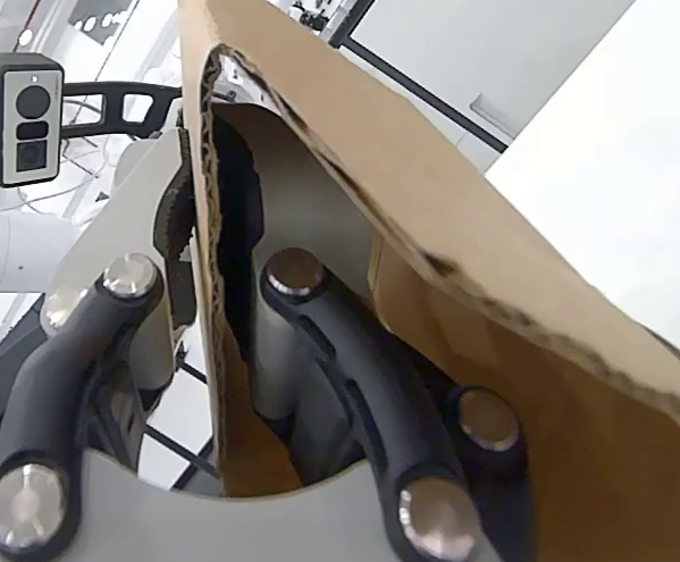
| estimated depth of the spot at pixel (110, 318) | 80mm |
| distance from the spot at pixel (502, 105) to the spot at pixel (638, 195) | 550mm |
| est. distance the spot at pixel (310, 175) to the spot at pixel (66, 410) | 54mm |
